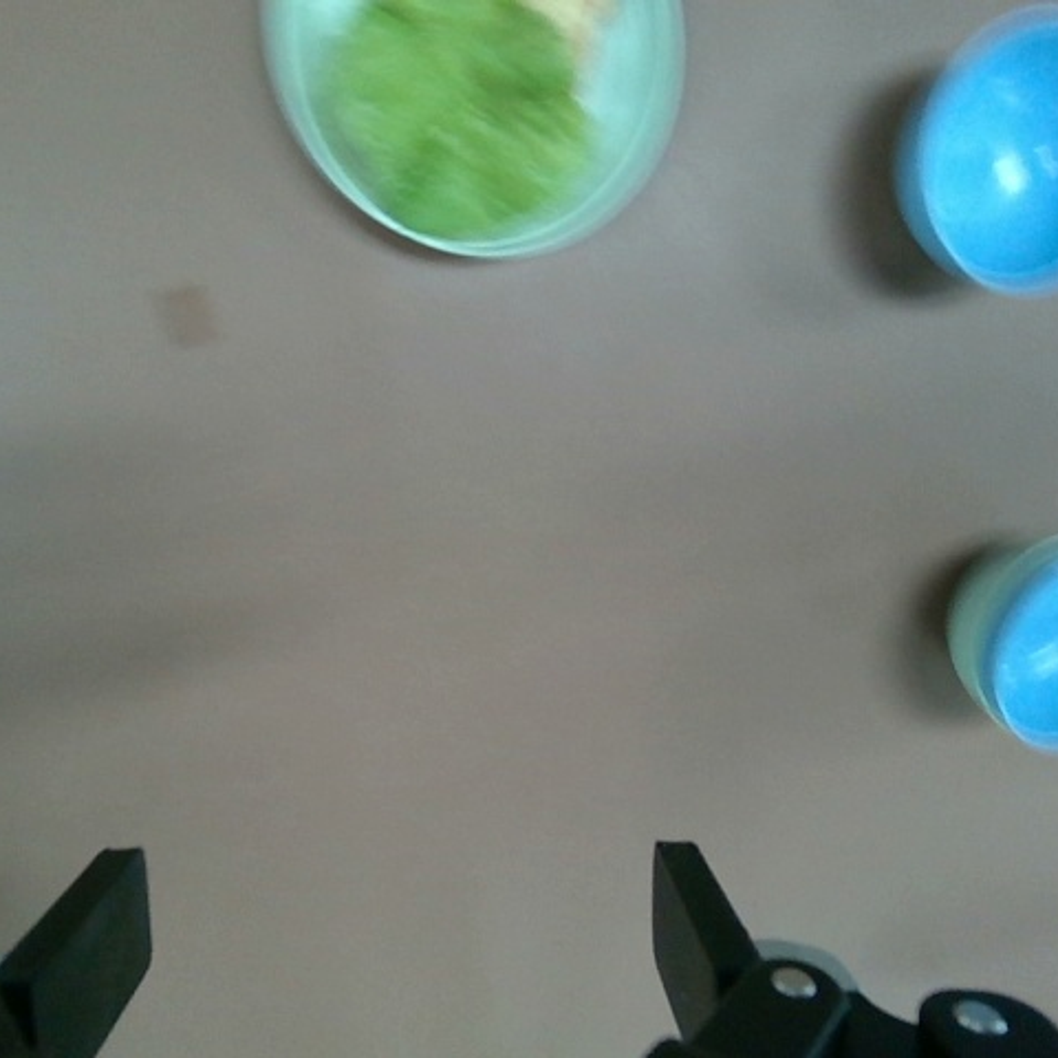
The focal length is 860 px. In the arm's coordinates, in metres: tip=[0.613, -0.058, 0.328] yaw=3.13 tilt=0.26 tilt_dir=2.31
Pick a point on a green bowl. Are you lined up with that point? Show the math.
Green bowl: pixel (631, 93)
Where the gripper would land: (334, 493)
Gap right in the image ~ 0.165 m
Gap up in the image ~ 0.206 m
Image right, in the arm's axes = (cos(yaw), sin(yaw)) = (cos(3.13), sin(3.13)) = (-1.000, 0.012)
Image up, in the arm's axes = (-sin(yaw), cos(yaw)) = (-0.012, -1.000)
Move = gap right * image right + gap up * image up = 0.165 * (-1.000, 0.012) + 0.206 * (-0.012, -1.000) = (-0.167, -0.204) m
New position = tip + move = (0.613, -0.058) + (-0.167, -0.204) = (0.446, -0.262) m
Length of the move = sqrt((-0.167)**2 + (-0.204)**2) = 0.264 m
Lined up (within 0.02 m)? 0.264 >= 0.02, so no
